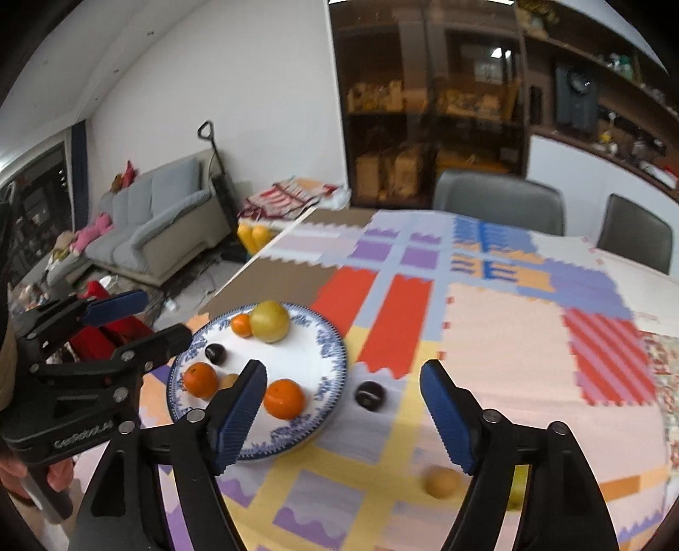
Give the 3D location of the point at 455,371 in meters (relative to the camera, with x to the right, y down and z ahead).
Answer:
(0.121, 0.086, 0.257)

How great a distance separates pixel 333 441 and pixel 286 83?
1810 millimetres

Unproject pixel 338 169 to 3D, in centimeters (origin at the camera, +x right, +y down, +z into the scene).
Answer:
(-3.1, -77.3, 152.5)

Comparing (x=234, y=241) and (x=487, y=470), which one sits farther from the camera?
(x=234, y=241)

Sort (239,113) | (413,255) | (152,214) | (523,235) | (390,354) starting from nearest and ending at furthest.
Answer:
1. (390,354)
2. (413,255)
3. (523,235)
4. (239,113)
5. (152,214)

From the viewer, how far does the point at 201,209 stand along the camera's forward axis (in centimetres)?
170.4

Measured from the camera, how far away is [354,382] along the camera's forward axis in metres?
0.263

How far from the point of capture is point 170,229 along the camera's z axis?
4.884 ft

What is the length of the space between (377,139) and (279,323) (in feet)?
3.998

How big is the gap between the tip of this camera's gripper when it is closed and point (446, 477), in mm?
135

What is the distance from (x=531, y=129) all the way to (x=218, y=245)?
2379mm

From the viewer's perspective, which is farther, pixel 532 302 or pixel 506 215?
pixel 506 215

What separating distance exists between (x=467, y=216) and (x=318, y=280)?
41.6 centimetres

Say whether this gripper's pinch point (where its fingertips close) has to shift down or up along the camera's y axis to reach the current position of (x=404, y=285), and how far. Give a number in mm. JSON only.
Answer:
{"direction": "up", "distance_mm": 47}

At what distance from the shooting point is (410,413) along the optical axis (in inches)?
8.95

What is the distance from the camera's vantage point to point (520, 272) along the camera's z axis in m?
0.380

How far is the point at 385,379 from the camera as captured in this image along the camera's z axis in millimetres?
261

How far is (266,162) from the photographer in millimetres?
1652

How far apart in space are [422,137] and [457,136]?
175mm

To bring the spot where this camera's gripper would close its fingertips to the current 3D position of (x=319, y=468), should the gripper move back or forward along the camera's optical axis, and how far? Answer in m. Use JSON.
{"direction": "forward", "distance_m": 0.063}

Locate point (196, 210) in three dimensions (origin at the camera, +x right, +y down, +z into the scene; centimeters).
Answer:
(-109.5, -61.4, 166.3)

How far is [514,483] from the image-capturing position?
121 millimetres

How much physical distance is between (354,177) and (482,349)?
1182 mm

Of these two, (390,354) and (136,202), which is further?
(136,202)

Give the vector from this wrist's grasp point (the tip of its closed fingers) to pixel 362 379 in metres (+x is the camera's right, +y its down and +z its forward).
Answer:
(0.019, 0.055, 0.136)

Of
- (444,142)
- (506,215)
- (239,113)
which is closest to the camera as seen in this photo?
(506,215)

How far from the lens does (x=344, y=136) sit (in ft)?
3.572
